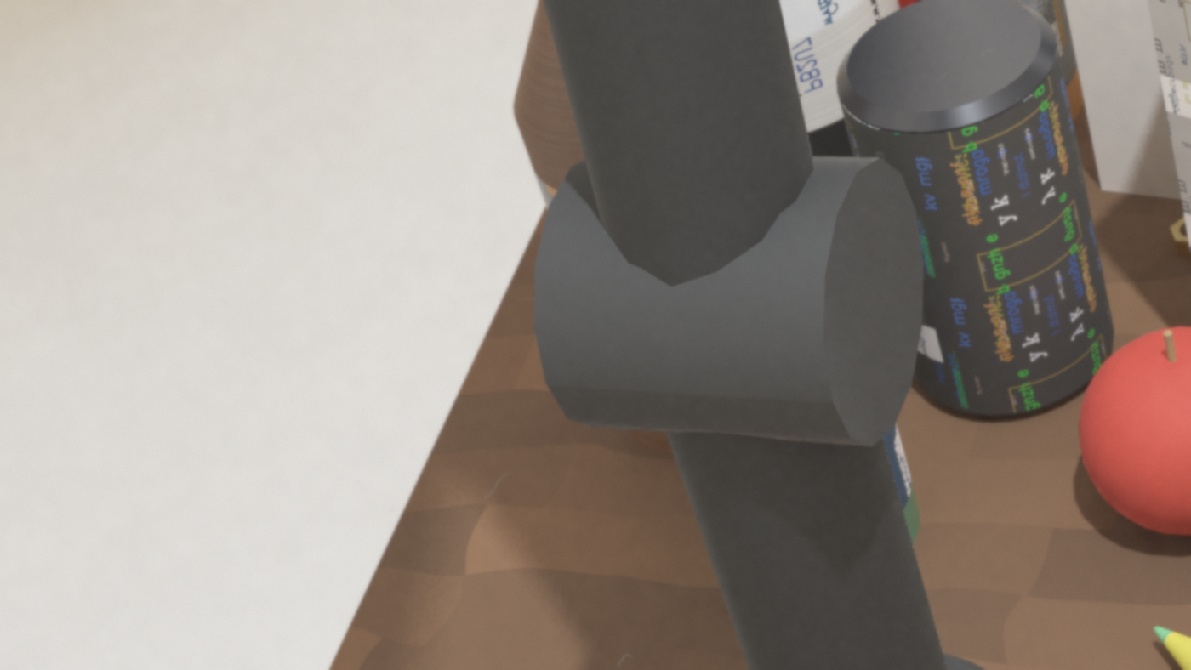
(1) What's the as-the-crow-flies distance from the spot at [289, 62] to the can at [986, 199]? Give it in inches. Format: JSON
Solution: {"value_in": 63.9}
(2) Which is at a greater distance from the camera, the can at [986, 199] or the spot at [25, 388]? Format: JSON
Solution: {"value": "spot at [25, 388]"}
(3) Taking depth into account, what's the distance between the spot at [454, 243] and the spot at [25, 388]? Give it in inches. Format: JSON
Solution: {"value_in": 13.8}
(4) Is the spot at [648, 405] nearer to the point the photo was taken from than the spot at [968, 231]? Format: JSON
Solution: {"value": true}
(5) In terms of distance from the camera, does the spot at [1090, 464] exceed the spot at [782, 128]? Format: JSON
Solution: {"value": true}
(6) Checking: how far is the spot at [289, 62] from my camera right now? Give it in inches. Format: JSON
Solution: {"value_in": 93.2}
(7) how far is the spot at [782, 128] from the spot at [1090, 464] in real life
Give it in inches. Format: JSON
Solution: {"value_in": 9.7}
